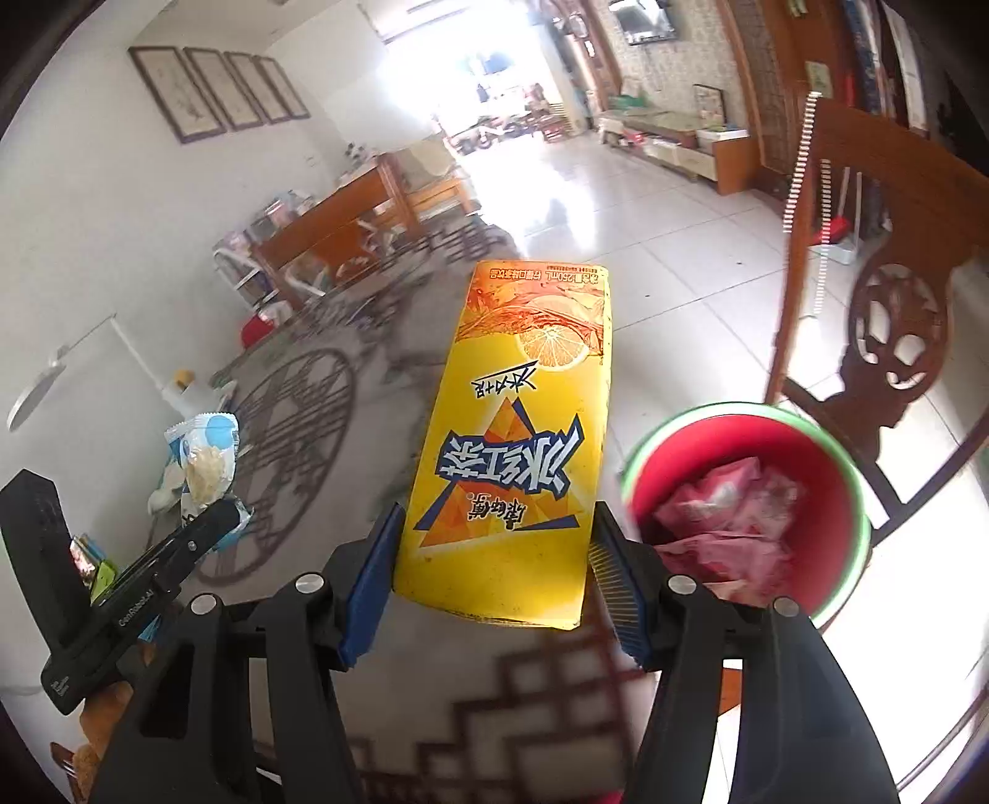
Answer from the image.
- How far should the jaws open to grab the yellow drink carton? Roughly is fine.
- approximately 54 mm
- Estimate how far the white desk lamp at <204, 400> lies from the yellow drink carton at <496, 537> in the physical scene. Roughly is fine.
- approximately 817 mm
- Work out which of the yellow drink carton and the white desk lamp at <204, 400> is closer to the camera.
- the yellow drink carton
